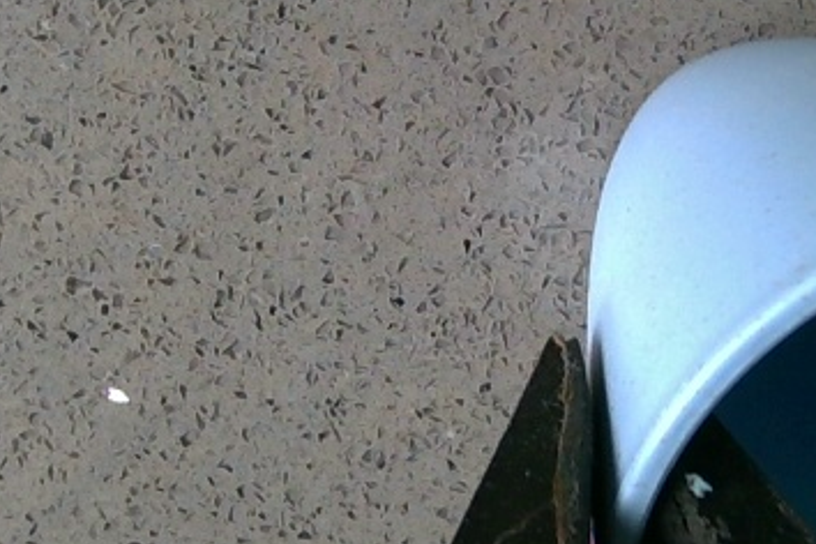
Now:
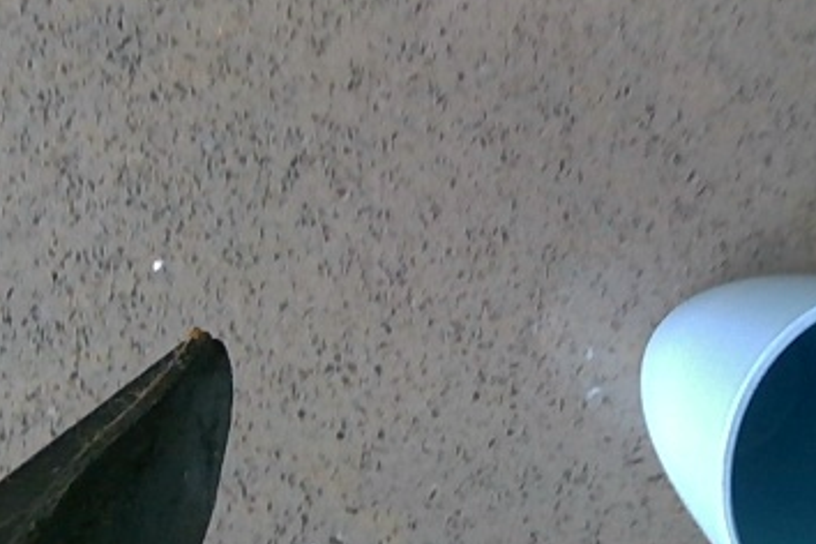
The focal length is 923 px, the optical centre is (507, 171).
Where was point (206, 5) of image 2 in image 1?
out of view
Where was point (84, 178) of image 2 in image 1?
[526, 105]
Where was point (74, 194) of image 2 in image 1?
[511, 128]
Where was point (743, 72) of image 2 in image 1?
out of view
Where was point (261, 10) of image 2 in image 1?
out of view
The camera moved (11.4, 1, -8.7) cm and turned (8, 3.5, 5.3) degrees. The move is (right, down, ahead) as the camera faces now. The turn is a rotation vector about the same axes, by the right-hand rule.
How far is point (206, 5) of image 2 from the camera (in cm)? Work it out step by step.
Same point in image 1: out of view, so can't triangulate
Depth: about 27.0 cm
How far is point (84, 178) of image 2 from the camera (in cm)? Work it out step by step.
Same point in image 1: (526, 105)
Lens distortion: small
Corrected for the turn = (526, 105) rotated by (-8, -3.5, -5.3) degrees = (469, 235)
Shift in x = 469 - 84 = 385 px
Pixels from centre = 469 - 507 = -38 px
Depth = (focal length * move right - pixels from centre * move ahead) / shift = (923 * 11.4 - (-38) * (-8.7)) / 385 = (10522.2 - 330.6) / 385 = 10191.6 / 385 = 26.5 cm
